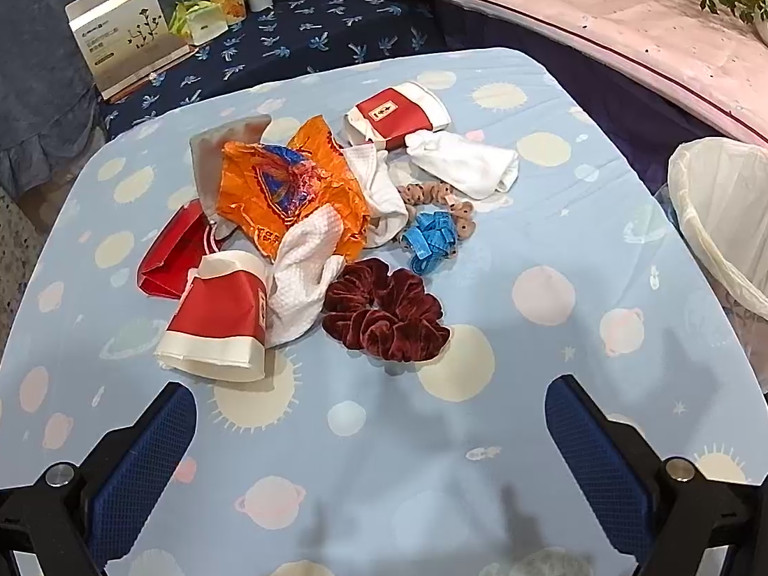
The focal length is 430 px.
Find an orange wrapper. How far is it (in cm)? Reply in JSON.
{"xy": [282, 193], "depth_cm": 32.8}
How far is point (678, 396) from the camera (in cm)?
22.1
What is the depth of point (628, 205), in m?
0.327
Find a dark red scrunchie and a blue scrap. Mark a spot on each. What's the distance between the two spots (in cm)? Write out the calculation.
Dark red scrunchie: at (384, 309), depth ≈ 29.0 cm
Blue scrap: at (429, 239), depth ≈ 30.1 cm
Gap across the image ≈ 5.8 cm
Depth gap = 30.1 − 29.0 = 1.1 cm
Total distance = √(gap across the image² + depth gap²) = √(5.8² + 1.1²) = 5.9 cm
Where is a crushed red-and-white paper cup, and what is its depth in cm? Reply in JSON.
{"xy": [219, 319], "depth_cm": 27.8}
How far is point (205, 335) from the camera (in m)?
0.273
